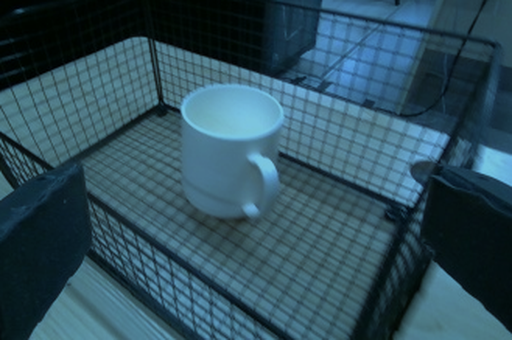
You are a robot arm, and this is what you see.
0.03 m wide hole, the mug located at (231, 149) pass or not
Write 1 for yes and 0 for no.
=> 0
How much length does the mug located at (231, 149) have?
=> 0.115 m.
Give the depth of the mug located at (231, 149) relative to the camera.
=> 0.240 m.
